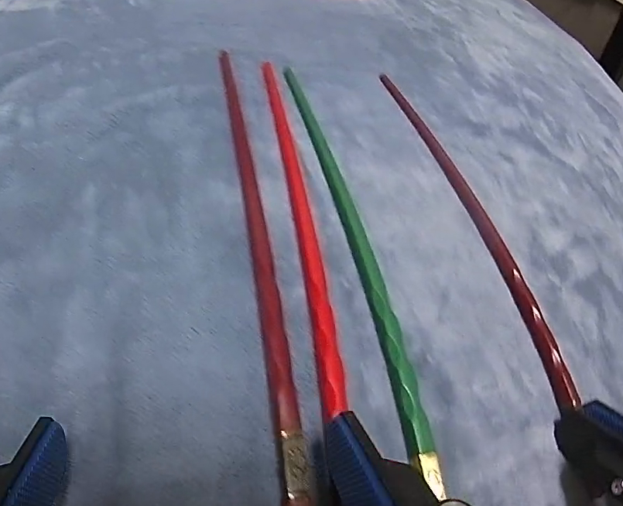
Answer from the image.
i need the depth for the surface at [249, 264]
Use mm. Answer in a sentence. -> The camera is separated from the surface at [249, 264] by 165 mm.
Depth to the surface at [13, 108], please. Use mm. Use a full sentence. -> The distance from the camera to the surface at [13, 108] comes out to 189 mm.
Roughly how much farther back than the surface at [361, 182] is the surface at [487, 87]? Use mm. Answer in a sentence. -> From the viewpoint, the surface at [487, 87] is farther than the surface at [361, 182] by approximately 96 mm.
